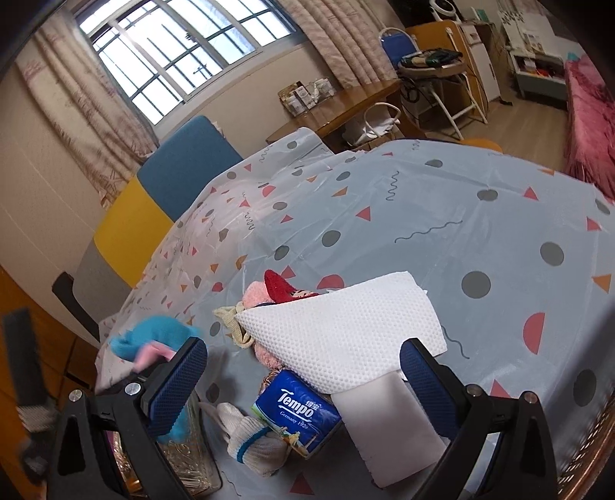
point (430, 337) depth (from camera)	173 mm
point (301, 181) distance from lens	532 mm
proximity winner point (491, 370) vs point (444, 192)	point (491, 370)
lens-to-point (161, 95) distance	924 mm
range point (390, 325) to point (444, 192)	209 mm
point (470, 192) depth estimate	242 mm
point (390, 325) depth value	189 mm
